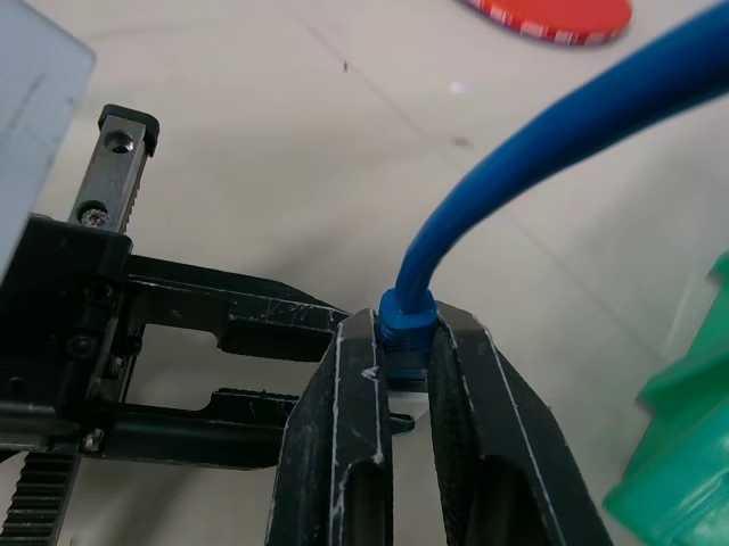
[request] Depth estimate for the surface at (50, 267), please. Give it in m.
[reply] Around 0.088 metres
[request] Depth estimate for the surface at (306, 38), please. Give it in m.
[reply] Around 0.259 metres
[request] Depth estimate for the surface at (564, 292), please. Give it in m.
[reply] Around 0.190 metres
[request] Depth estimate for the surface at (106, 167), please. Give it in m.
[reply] Around 0.107 metres
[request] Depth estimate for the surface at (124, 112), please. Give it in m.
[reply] Around 0.116 metres
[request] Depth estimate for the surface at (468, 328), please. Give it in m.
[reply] Around 0.078 metres
